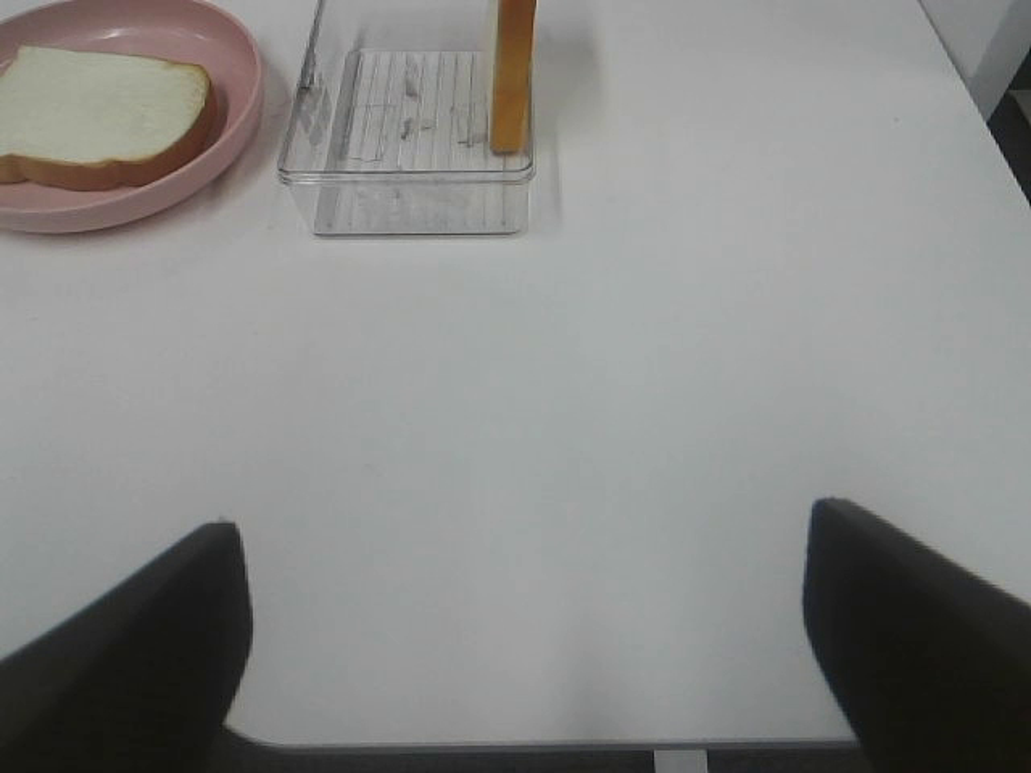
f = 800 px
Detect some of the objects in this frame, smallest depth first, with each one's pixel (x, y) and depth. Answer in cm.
- orange rectangular object: [501, 66]; 43.8 cm
- bread slice: [70, 119]; 47.4 cm
- clear plastic container: [387, 134]; 50.2 cm
- pink plate: [189, 31]; 54.5 cm

